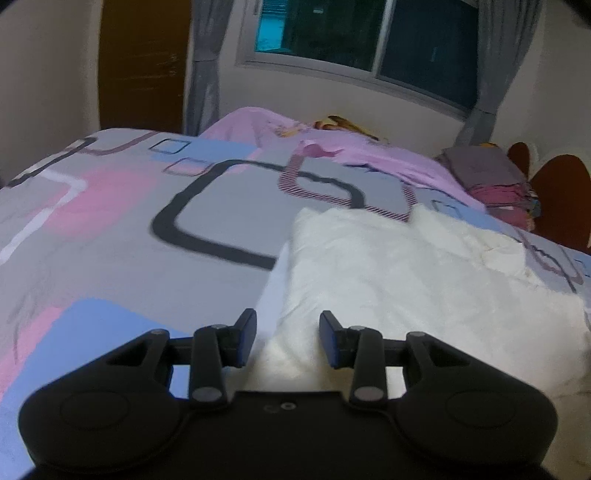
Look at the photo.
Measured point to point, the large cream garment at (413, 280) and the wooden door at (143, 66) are 210.4 cm apart.
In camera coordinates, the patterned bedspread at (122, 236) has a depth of 27.3 cm.
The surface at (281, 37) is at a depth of 137.9 cm.
